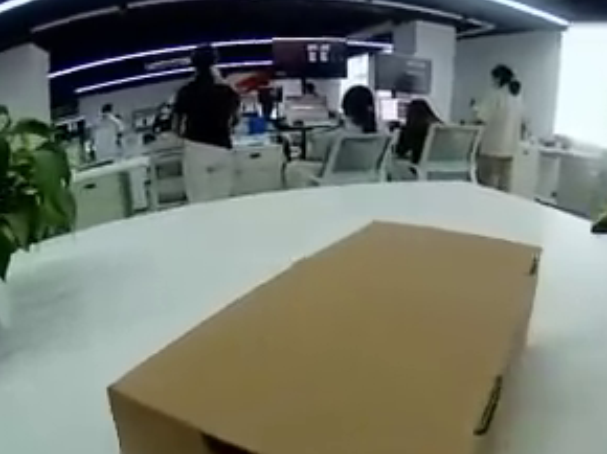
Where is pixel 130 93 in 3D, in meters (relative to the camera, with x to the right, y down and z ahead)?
(-2.668, -2.199, 6.262)

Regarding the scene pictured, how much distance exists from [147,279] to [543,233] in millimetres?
669

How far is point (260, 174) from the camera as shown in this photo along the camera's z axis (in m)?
3.11

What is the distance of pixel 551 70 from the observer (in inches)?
184.96

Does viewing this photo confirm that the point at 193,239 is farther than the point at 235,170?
No

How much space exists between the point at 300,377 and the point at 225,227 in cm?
67.4

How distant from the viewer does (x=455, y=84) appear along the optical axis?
19.833ft

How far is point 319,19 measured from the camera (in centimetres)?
595.2

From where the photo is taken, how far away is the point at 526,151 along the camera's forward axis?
11.907 ft

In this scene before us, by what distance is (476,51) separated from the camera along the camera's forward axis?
5.80 m

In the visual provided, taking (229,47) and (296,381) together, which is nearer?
(296,381)

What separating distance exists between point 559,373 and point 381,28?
6.74 meters

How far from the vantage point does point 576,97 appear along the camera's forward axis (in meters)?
4.40

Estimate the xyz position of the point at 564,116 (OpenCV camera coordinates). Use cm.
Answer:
(295.8, -155.0, 457.7)

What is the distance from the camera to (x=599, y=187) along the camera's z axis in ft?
12.62

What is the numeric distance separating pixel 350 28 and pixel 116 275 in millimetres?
6584

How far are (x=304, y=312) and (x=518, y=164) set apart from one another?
3829 millimetres

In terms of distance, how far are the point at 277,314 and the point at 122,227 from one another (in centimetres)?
81.7

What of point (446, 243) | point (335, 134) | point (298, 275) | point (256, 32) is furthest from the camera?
point (256, 32)

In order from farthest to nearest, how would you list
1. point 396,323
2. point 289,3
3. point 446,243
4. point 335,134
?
point 289,3
point 335,134
point 446,243
point 396,323

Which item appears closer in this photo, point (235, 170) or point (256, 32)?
point (235, 170)

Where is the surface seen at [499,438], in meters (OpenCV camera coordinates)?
(0.125, 0.132, 0.238)

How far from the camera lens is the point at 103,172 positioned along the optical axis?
291.1 centimetres
